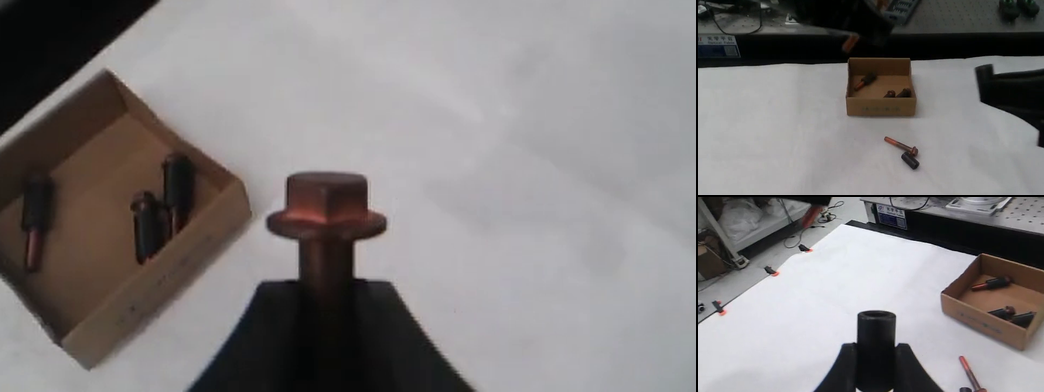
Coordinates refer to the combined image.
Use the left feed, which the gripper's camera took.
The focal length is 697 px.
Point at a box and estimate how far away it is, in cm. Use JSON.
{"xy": [172, 268], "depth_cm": 45.6}
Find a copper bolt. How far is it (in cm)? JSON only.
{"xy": [326, 215], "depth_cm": 10.9}
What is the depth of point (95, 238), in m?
0.496
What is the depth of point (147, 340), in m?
0.463
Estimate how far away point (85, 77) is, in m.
0.569
